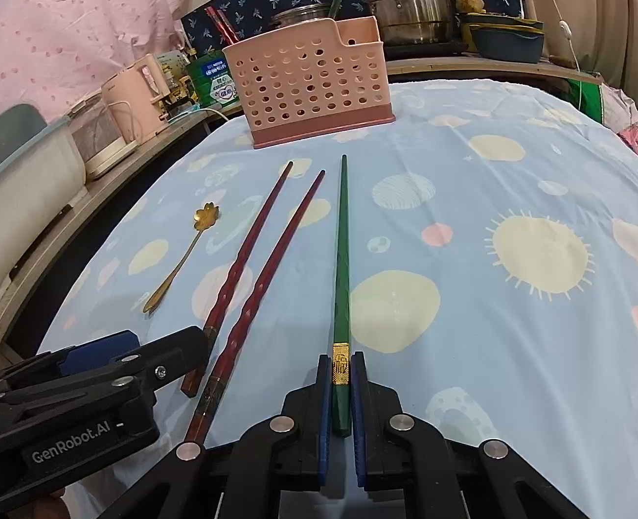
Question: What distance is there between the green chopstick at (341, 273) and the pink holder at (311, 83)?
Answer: Roughly 26.5 centimetres.

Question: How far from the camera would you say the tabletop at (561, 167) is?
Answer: Roughly 18.8 centimetres.

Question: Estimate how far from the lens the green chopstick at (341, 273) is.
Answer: Roughly 16.2 centimetres.

